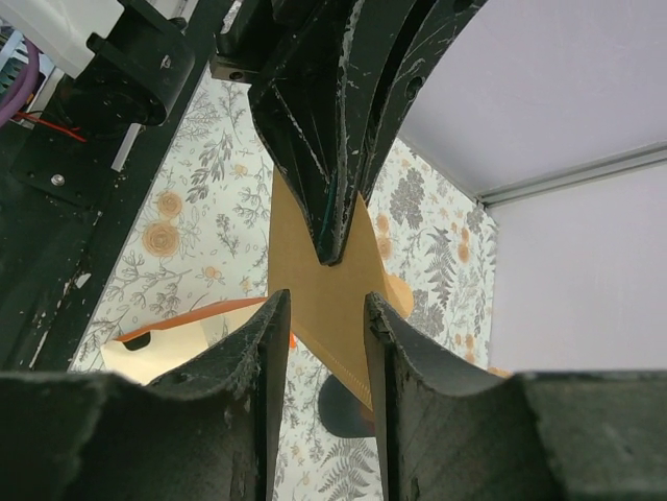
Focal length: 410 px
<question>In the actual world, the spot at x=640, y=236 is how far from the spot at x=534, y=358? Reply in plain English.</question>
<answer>From the spot at x=640, y=236 to the spot at x=534, y=358 it is 11.2 inches.</answer>
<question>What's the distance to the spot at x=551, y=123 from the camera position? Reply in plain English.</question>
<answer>The depth of the spot at x=551, y=123 is 28.5 inches.</answer>
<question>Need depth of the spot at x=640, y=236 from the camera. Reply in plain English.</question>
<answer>The spot at x=640, y=236 has a depth from the camera of 27.8 inches.</answer>
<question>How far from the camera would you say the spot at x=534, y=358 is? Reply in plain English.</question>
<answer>The distance between the camera and the spot at x=534, y=358 comes out to 30.3 inches.</answer>
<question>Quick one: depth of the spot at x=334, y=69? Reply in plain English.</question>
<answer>The range from the camera to the spot at x=334, y=69 is 6.4 inches.</answer>
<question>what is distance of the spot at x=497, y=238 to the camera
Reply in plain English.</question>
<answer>Seen from the camera, the spot at x=497, y=238 lies at a depth of 36.6 inches.</answer>
